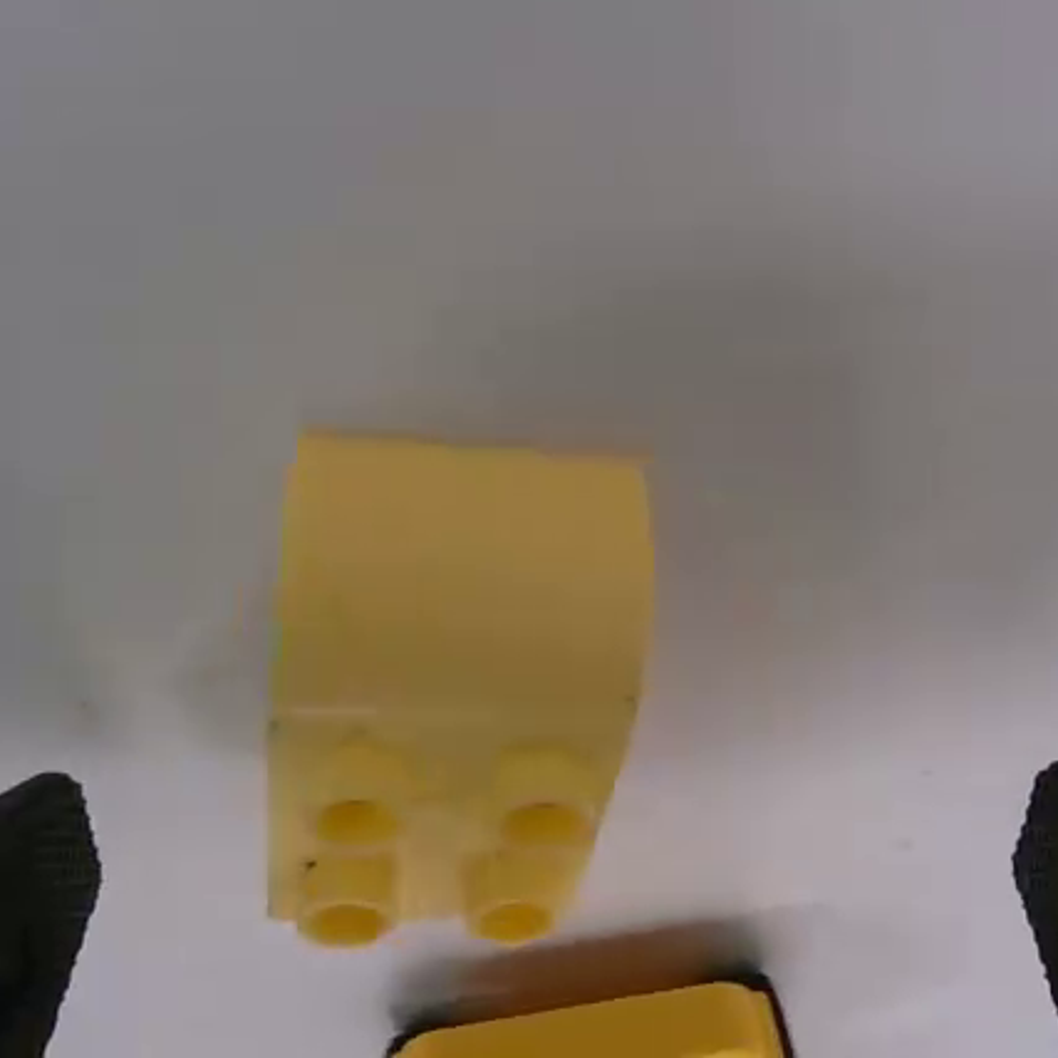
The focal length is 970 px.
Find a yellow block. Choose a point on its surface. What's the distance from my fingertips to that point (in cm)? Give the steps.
Where the fingertips would meet: pixel (561, 824), depth ≈ 9.5 cm
Yellow block: pixel (467, 585), depth ≈ 8.3 cm
Forward = object depth − fingertip depth = 8.3 − 9.5 = -1.2 cm
Right of the fingertips ≈ -0.8 cm
Down from the fingertips ≈ -2.5 cm
Total distance = √(forward² + right² + down²) = √((-1.2)² + (-0.8)² + (-2.5)²) = 2.9 cm
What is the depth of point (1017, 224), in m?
0.08
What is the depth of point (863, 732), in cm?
12.3
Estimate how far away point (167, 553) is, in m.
0.09
